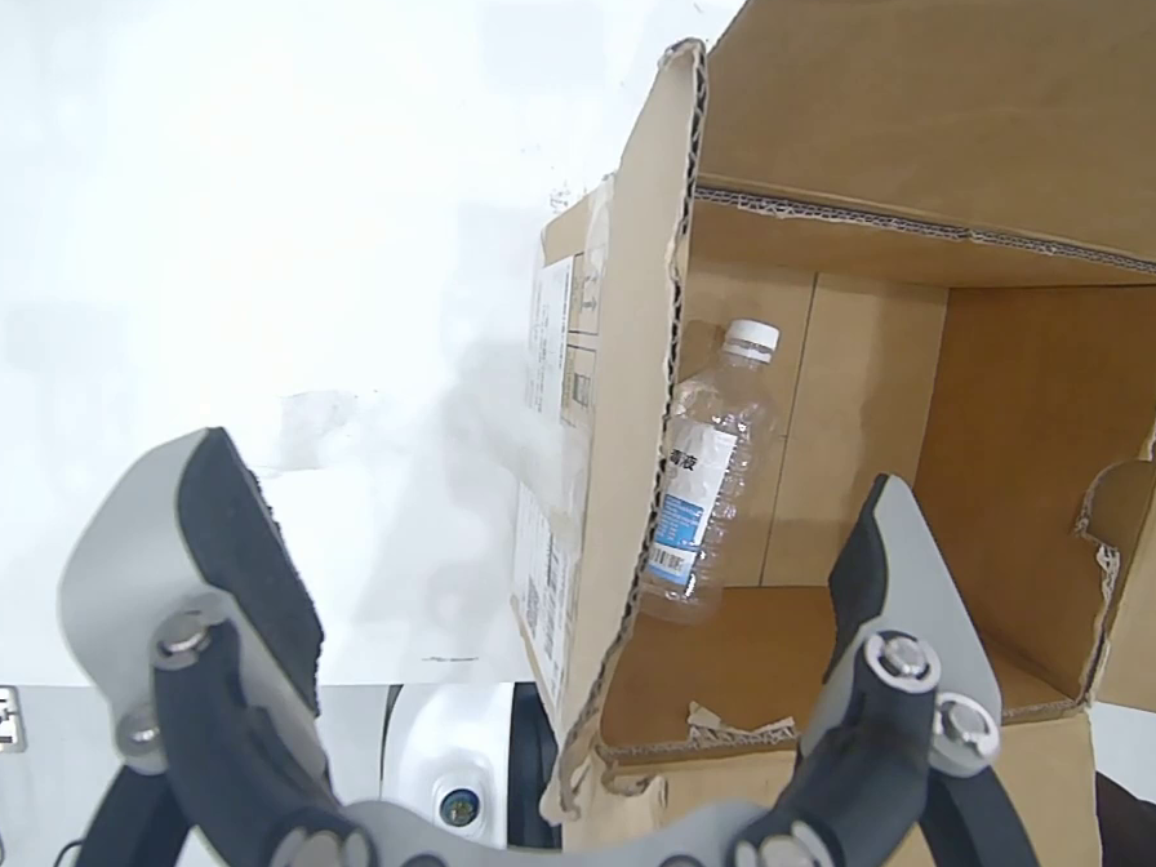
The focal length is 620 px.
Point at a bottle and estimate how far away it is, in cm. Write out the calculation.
Location: (721, 414)
Endpoints: (687, 622), (739, 320)
Size in pixels = √((739 − 687)² + (622 − 320)²) = 306 px
True size ≈ 17.9 cm
Depth = focal length × true size / size in pixels = 620 × 17.9 / 306 = 36.3 cm
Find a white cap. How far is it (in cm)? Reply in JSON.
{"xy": [751, 338], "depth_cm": 35.3}
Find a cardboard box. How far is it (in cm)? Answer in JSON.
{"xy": [974, 145], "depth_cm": 18.0}
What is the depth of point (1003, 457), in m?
0.383
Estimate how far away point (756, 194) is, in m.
0.219
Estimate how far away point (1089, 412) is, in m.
0.331
